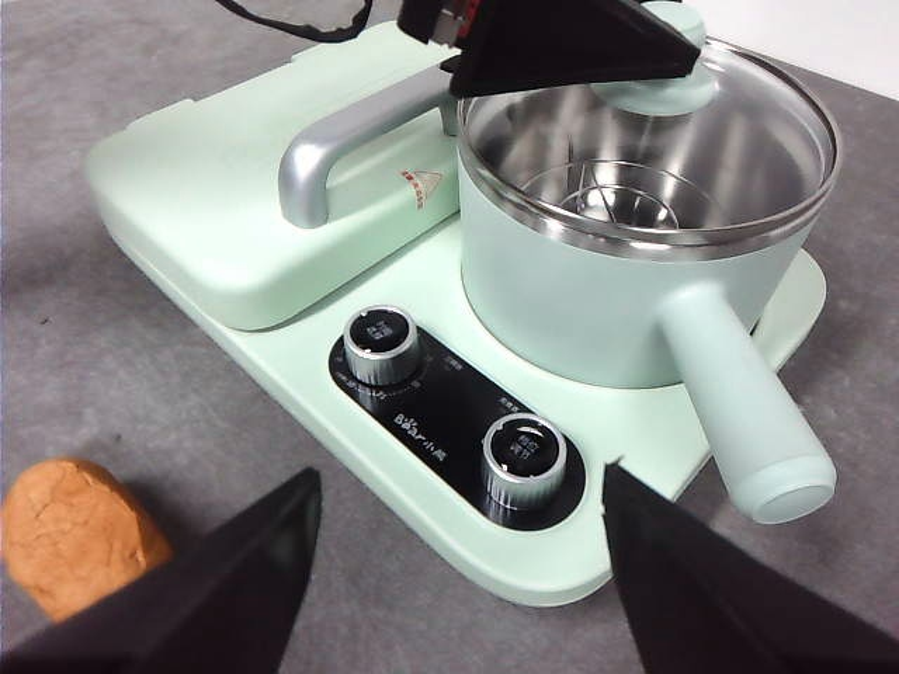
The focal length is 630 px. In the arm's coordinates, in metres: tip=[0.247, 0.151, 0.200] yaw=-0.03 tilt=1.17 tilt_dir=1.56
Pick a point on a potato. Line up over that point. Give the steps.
Potato: pixel (69, 532)
Spot straight below the gripper: below the image
Gap right in the image ≈ -0.162 m
Gap up in the image ≈ 0.059 m
Image right, in the arm's axes = (cos(yaw), sin(yaw)) = (cos(-0.03), sin(-0.03)) = (1.000, -0.030)
Image up, in the arm's axes = (-sin(yaw), cos(yaw)) = (0.030, 1.000)
Move = gap right * image right + gap up * image up = -0.162 * (1.000, -0.030) + 0.059 * (0.030, 1.000) = (-0.160, 0.064) m
Goal = tip + move = (0.247, 0.151) + (-0.160, 0.064) = (0.087, 0.215) m
Distance to move = sqrt((-0.160)^2 + 0.064^2) = 0.172 m
Lined up to begin with (within 0.02 m)? 0.172 >= 0.02, so no
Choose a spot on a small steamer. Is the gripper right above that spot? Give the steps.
Small steamer: pixel (590, 295)
Spot straight below the gripper: below the image
Gap right in the image ≈ 0.048 m
Gap up in the image ≈ 0.123 m
Image right, in the arm's axes = (cos(yaw), sin(yaw)) = (cos(-0.03), sin(-0.03)) = (1.000, -0.030)
Image up, in the arm's axes = (-sin(yaw), cos(yaw)) = (0.030, 1.000)
Move = gap right * image right + gap up * image up = 0.048 * (1.000, -0.030) + 0.123 * (0.030, 1.000) = (0.052, 0.122) m
Goal = tip + move = (0.247, 0.151) + (0.052, 0.122) = (0.299, 0.273) m
Distance to move = sqrt(0.052^2 + 0.122^2) = 0.133 m
Lined up (within 0.02 m)? 0.133 >= 0.02, so no
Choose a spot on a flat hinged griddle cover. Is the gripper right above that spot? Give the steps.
Flat hinged griddle cover: pixel (239, 212)
Spot straight below the gripper: below the image
Gap right in the image ≈ -0.114 m
Gap up in the image ≈ 0.204 m
Image right, in the arm's axes = (cos(yaw), sin(yaw)) = (cos(-0.03), sin(-0.03)) = (1.000, -0.030)
Image up, in the arm's axes = (-sin(yaw), cos(yaw)) = (0.030, 1.000)
Move = gap right * image right + gap up * image up = -0.114 * (1.000, -0.030) + 0.204 * (0.030, 1.000) = (-0.108, 0.207) m
Goal = tip + move = (0.247, 0.151) + (-0.108, 0.207) = (0.139, 0.358) m
Distance to move = sqrt((-0.108)^2 + 0.207^2) = 0.233 m
Lined up (within 0.02 m)? 0.233 >= 0.02, so no
